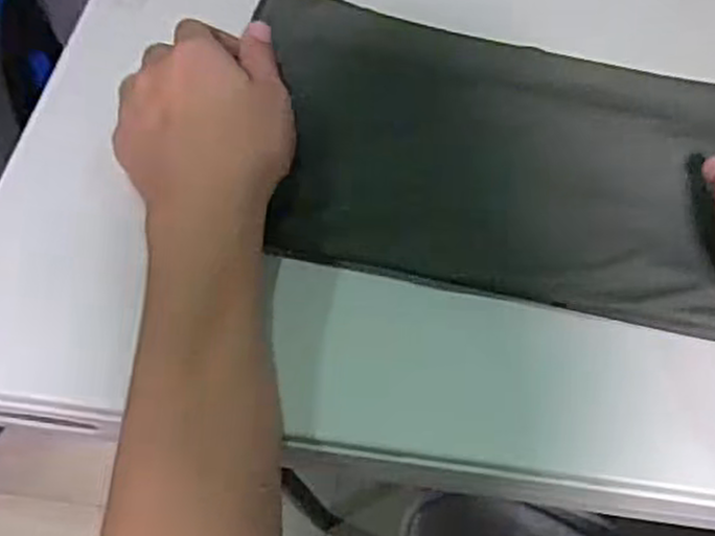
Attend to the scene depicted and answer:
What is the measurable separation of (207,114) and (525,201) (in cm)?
17.8

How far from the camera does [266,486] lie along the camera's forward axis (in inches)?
14.72

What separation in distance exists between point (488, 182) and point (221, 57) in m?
0.16

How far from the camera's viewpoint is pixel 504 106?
0.47 m

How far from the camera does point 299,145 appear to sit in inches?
17.83

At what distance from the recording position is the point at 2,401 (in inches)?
17.94

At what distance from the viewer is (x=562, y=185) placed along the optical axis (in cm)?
44.2

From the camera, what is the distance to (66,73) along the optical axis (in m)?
0.51

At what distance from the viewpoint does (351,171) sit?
453 millimetres

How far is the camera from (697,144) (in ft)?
1.39

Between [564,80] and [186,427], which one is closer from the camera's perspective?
[186,427]

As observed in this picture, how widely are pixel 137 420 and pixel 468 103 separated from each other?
257 mm

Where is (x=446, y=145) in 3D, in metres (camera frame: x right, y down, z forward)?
(0.056, -0.073, 0.461)

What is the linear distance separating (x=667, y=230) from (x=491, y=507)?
0.814 ft

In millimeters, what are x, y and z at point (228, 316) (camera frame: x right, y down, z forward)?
(-57, 23, 378)

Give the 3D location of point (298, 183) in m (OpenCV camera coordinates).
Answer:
(-0.029, -0.047, 0.445)

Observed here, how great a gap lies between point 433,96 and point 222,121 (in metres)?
0.13

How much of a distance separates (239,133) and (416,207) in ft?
0.35

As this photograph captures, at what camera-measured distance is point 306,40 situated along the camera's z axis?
0.48m

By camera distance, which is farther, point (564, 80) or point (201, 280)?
point (564, 80)
